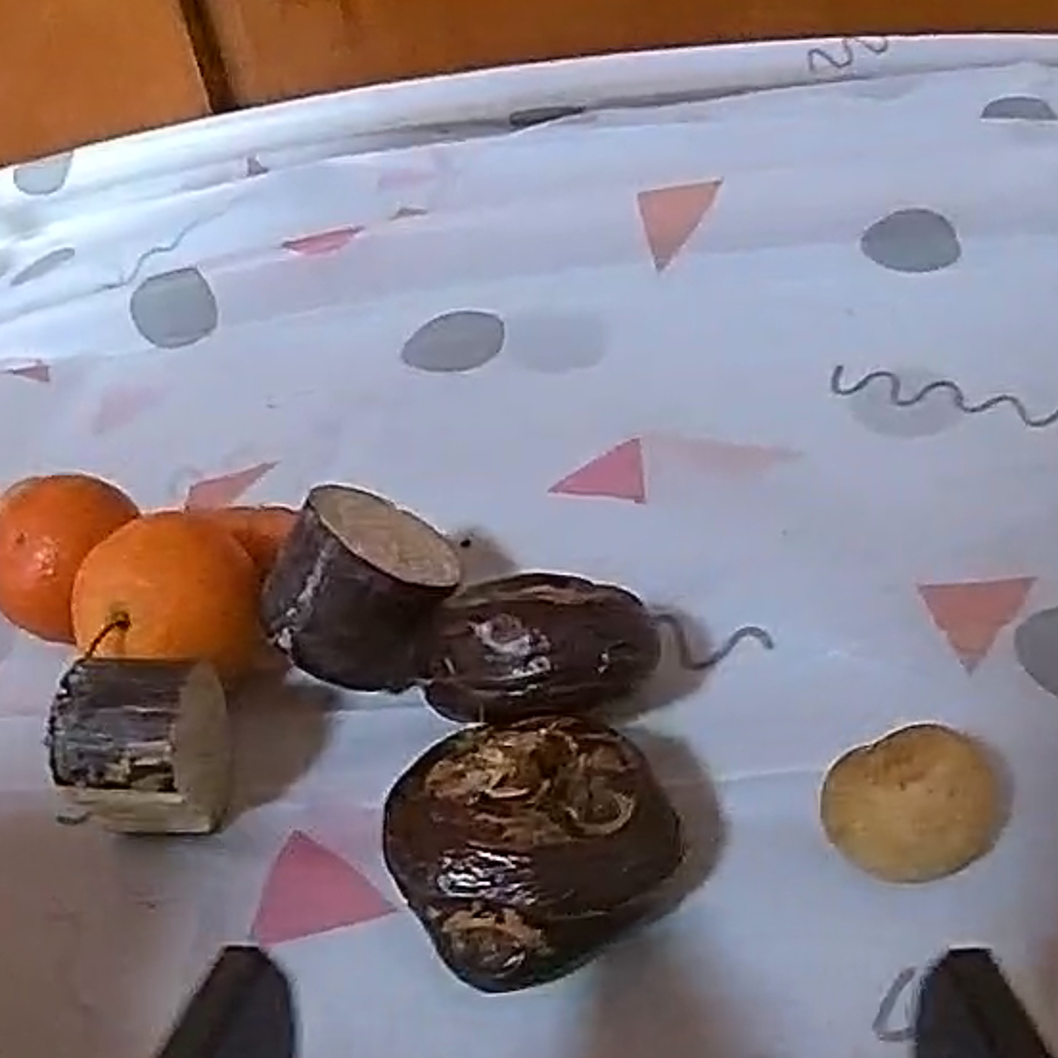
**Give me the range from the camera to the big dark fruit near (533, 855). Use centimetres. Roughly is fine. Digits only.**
17

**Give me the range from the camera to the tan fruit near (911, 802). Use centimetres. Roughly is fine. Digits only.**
18

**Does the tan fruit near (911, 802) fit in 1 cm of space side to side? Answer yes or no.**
no

